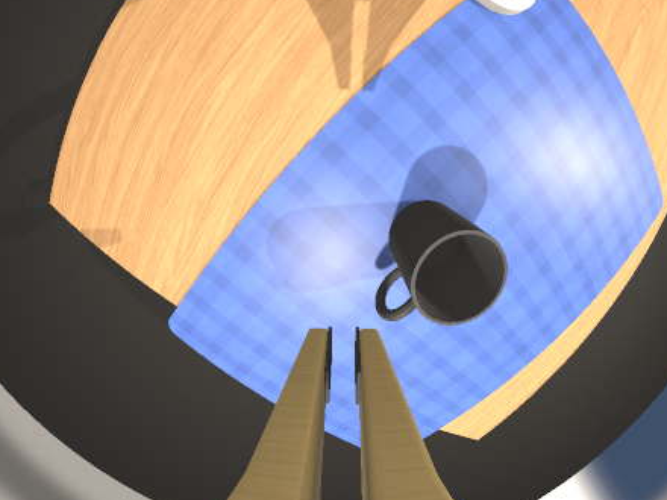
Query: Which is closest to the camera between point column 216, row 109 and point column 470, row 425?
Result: point column 216, row 109
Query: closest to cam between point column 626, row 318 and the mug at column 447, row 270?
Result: mug at column 447, row 270
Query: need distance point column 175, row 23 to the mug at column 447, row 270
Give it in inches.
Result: 15.8
